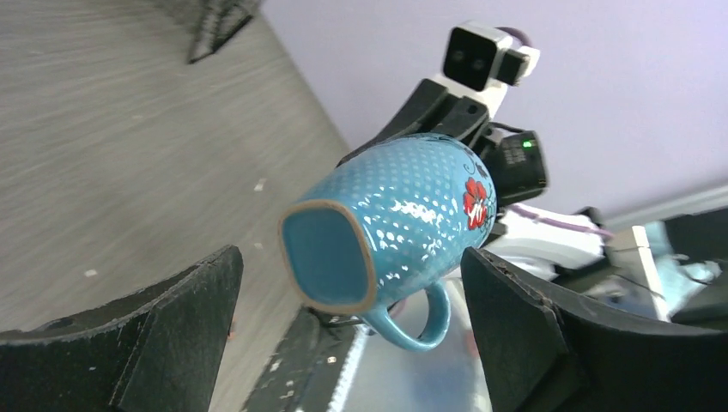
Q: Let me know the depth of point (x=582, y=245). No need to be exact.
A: 47 cm
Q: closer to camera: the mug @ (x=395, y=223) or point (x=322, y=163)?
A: The mug @ (x=395, y=223)
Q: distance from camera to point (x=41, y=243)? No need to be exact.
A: 28 cm
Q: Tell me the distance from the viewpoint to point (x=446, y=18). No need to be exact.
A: 64 cm
